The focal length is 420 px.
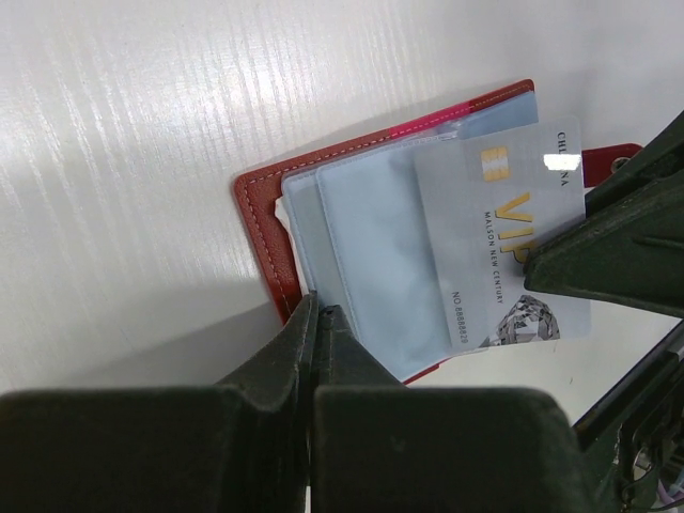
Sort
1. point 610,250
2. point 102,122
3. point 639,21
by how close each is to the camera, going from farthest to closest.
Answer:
1. point 639,21
2. point 610,250
3. point 102,122

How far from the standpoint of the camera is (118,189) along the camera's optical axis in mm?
116

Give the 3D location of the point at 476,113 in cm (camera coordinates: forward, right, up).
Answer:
(17.5, 5.5, 6.2)

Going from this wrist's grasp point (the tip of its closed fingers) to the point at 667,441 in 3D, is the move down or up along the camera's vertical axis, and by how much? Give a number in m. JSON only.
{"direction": "down", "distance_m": 0.140}

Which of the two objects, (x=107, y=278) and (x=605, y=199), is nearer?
(x=107, y=278)

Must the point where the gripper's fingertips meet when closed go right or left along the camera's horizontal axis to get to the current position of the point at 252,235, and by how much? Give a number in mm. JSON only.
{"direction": "left", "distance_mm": 24}

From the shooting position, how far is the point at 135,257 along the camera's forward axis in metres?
0.120

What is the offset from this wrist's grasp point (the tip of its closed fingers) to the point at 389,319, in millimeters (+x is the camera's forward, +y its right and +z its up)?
(11, 23, -3)

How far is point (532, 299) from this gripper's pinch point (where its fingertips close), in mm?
79

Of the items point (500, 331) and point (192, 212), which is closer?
point (192, 212)

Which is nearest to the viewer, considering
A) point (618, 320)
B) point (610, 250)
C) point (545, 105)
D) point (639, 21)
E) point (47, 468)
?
point (47, 468)

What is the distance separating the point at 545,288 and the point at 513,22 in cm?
13.1

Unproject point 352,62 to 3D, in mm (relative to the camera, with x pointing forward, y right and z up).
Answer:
(150, 3, 72)

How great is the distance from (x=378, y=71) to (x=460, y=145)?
44mm

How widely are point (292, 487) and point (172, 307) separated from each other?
79 millimetres

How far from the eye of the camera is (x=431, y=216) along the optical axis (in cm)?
15.4

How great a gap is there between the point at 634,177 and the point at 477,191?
55mm

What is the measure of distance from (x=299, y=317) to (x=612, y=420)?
0.308 m

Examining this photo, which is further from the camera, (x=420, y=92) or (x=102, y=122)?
(x=420, y=92)

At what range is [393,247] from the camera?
0.505 feet

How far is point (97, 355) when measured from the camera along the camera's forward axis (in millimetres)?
118

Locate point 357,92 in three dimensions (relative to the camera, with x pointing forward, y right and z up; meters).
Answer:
(0.153, 0.005, 0.062)

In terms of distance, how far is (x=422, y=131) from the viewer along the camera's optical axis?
162 mm

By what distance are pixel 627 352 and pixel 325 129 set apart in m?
0.302

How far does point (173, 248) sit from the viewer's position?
126 millimetres

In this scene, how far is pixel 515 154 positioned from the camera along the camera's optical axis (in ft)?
0.465

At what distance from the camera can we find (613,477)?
32.8 centimetres
